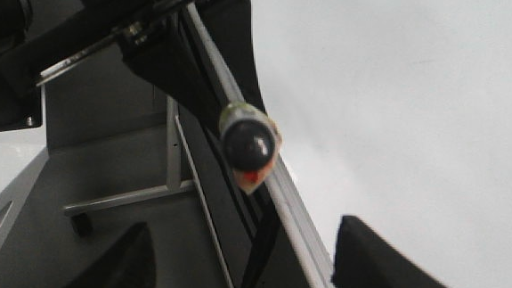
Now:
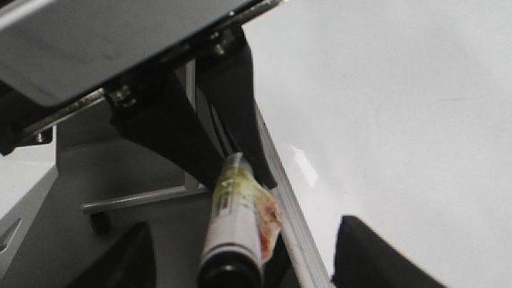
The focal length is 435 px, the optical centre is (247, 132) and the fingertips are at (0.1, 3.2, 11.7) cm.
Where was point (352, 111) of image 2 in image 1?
[331, 80]
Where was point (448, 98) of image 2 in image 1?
[417, 63]
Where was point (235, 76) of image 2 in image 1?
[236, 13]
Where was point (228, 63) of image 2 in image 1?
[229, 1]
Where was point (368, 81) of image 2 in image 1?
[345, 52]
